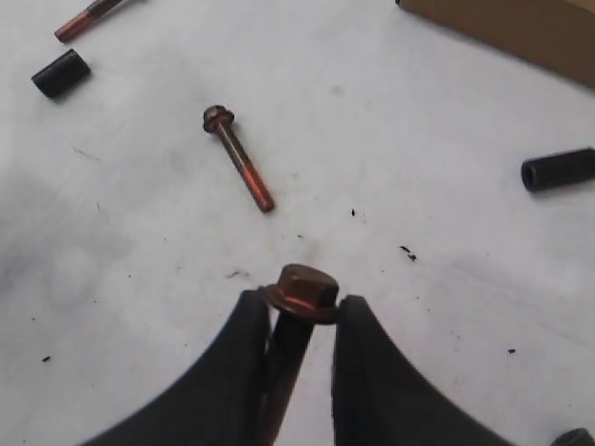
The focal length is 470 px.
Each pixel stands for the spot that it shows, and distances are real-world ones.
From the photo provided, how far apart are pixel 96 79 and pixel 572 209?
1.033ft

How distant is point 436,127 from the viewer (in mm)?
274

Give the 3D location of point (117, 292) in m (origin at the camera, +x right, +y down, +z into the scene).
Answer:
(-0.105, 0.040, 0.277)

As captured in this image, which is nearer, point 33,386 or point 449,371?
point 449,371

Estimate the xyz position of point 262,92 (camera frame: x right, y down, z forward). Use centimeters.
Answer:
(-2.3, -8.6, 30.4)

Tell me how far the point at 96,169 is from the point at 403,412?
0.285 metres

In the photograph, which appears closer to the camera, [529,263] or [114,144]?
[529,263]

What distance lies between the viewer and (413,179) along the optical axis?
0.266m

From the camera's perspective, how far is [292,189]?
0.278m

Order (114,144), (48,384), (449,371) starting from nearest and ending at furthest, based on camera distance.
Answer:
(449,371) → (48,384) → (114,144)

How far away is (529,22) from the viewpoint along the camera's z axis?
244 mm

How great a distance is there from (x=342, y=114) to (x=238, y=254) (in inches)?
4.22

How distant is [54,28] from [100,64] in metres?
0.059

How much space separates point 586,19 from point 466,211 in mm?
110

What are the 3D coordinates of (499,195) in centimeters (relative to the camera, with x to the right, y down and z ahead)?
(11.1, -1.5, 25.4)

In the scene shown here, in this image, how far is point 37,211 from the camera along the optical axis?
305 millimetres

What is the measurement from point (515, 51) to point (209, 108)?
0.610 ft

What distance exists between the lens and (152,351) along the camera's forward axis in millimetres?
261

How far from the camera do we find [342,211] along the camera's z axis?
0.878ft

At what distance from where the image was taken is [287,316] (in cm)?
11.0

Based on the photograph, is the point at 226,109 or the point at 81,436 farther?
the point at 226,109

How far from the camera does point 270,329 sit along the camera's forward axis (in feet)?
0.335

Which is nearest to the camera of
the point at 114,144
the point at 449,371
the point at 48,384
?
the point at 449,371
